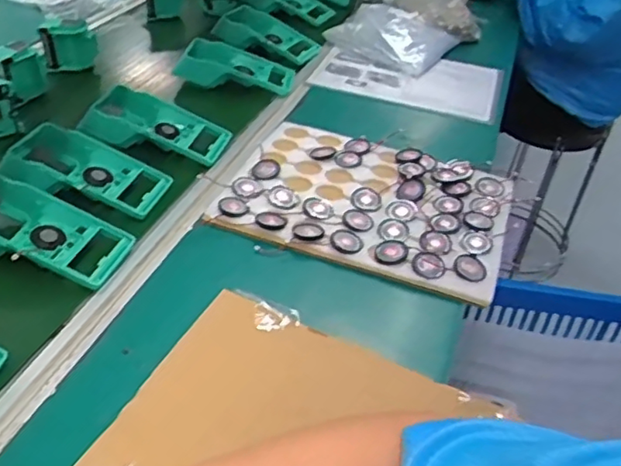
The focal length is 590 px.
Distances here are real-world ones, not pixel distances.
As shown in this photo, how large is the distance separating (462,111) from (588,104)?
2.039 ft

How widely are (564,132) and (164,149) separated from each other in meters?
1.181

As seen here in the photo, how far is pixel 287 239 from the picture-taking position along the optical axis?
659mm

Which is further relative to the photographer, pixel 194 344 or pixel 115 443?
pixel 194 344

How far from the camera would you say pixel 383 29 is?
3.795 ft

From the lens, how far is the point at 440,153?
112.4 centimetres

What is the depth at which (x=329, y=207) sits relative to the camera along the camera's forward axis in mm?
705

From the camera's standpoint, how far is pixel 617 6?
135.5 centimetres

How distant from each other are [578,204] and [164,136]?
5.331ft

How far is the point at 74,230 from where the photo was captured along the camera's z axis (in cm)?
64.4

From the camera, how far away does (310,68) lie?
1.068m

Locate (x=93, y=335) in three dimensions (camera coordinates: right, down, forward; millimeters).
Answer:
(-200, 94, 541)

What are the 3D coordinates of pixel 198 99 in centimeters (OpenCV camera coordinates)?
(-19.0, -22.7, 101.4)

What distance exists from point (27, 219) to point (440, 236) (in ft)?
1.548

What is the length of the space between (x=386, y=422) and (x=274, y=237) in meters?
0.302

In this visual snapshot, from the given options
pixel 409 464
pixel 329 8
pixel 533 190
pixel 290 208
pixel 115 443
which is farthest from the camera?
pixel 533 190

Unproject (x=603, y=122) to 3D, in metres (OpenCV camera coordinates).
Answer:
(0.797, -0.299, 1.623)

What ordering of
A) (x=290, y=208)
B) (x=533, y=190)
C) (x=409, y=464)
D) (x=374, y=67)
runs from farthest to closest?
(x=533, y=190), (x=374, y=67), (x=290, y=208), (x=409, y=464)

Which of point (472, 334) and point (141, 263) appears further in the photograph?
point (472, 334)

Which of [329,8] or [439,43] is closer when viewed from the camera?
[439,43]

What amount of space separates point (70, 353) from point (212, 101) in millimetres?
588

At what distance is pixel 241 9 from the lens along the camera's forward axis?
116.4 cm

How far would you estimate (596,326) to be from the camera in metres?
0.970
